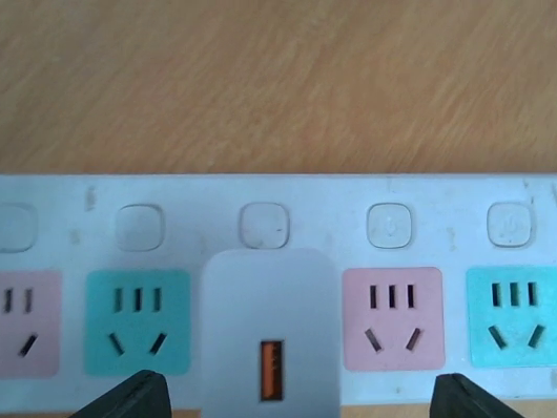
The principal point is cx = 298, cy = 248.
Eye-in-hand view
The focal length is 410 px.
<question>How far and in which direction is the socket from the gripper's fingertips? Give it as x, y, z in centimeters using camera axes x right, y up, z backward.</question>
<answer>(8.7, 4.7, -4.5)</answer>
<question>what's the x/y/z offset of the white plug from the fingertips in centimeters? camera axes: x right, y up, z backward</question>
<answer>(-0.6, 1.0, 1.2)</answer>
